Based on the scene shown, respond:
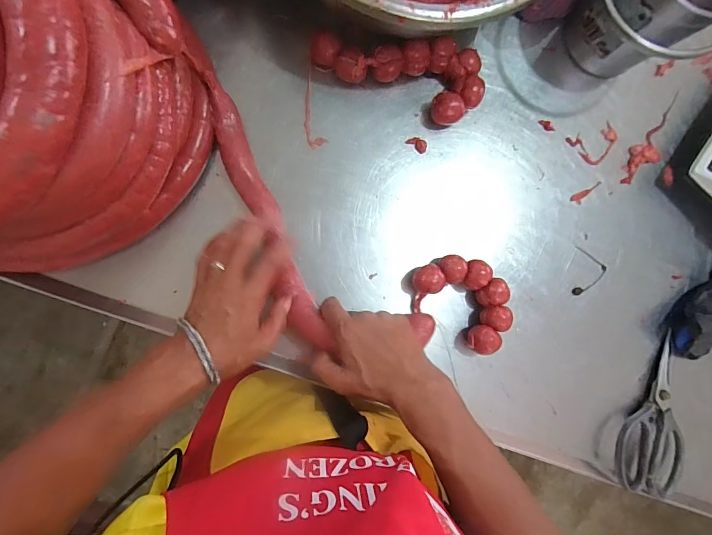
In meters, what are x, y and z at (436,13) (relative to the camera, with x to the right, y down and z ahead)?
(0.072, -0.228, 0.355)

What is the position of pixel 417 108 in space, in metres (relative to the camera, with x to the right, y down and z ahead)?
(0.074, -0.193, 0.475)

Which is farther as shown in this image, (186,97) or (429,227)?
(429,227)

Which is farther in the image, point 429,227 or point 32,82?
point 429,227

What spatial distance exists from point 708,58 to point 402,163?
450 mm

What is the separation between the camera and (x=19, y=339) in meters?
1.085

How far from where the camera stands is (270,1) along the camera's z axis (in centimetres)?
49.1

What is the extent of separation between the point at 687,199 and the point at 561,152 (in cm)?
18.1

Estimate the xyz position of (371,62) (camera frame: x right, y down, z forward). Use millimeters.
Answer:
(16, -231, 441)

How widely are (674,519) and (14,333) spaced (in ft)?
7.607

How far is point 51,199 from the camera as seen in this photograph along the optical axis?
0.937ft

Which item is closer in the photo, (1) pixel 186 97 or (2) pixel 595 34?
(1) pixel 186 97

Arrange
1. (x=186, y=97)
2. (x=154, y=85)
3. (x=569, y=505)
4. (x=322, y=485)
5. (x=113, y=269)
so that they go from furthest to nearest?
(x=569, y=505), (x=113, y=269), (x=186, y=97), (x=154, y=85), (x=322, y=485)

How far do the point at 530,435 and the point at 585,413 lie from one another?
3.21 inches

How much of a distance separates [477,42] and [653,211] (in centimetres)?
31.1

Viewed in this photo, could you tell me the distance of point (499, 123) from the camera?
49.0cm

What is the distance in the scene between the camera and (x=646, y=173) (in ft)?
1.684

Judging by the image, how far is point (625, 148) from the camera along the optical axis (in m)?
0.510

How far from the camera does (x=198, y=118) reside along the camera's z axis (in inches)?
15.90

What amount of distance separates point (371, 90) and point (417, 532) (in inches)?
17.45

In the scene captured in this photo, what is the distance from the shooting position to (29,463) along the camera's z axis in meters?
0.257

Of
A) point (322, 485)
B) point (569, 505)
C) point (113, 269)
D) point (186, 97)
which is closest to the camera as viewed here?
point (322, 485)

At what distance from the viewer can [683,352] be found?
0.499 metres
